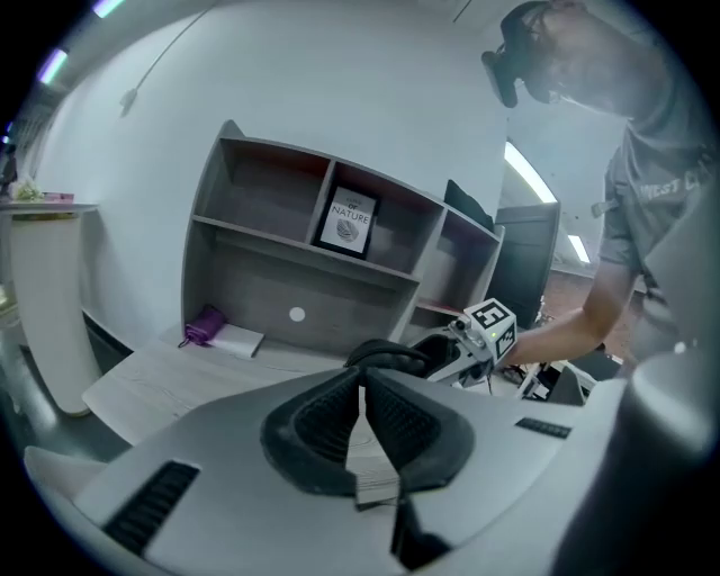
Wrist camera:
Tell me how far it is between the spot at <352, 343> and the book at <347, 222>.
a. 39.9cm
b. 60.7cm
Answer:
a
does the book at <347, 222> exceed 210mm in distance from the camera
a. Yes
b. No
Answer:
a
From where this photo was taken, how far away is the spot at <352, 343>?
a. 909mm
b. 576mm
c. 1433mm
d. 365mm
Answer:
b
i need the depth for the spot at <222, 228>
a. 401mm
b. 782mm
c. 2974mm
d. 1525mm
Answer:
a
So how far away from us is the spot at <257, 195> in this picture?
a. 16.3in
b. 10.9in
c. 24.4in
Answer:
a
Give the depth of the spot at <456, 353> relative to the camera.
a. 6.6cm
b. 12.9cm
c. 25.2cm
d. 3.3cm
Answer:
c
